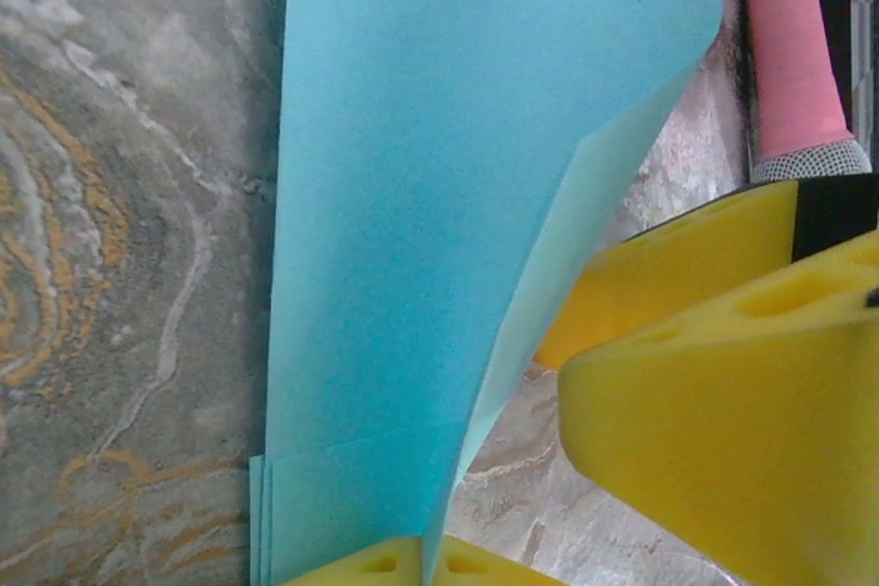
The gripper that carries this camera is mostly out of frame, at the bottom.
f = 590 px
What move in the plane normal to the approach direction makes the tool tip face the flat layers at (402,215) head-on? Left by 0.3 cm, then up by 5.0 cm
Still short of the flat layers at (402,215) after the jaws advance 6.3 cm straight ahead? No
